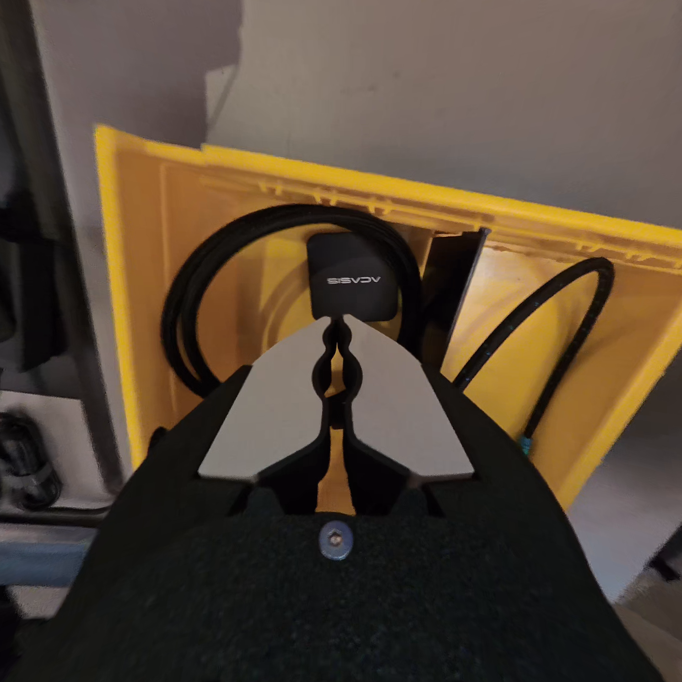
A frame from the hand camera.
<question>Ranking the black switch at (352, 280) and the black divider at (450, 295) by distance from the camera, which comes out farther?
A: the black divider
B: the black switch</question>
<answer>B</answer>
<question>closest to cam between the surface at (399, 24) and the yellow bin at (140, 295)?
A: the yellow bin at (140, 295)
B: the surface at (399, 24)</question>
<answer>A</answer>
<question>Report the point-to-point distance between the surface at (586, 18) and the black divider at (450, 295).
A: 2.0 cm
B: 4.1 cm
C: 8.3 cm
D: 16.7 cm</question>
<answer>D</answer>
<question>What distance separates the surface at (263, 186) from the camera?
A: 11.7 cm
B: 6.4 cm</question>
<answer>A</answer>
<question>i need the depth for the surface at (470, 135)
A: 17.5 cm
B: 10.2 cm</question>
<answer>A</answer>
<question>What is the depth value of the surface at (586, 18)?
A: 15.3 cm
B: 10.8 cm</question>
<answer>A</answer>
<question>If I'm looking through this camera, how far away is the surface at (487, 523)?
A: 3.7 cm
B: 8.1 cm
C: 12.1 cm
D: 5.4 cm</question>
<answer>D</answer>
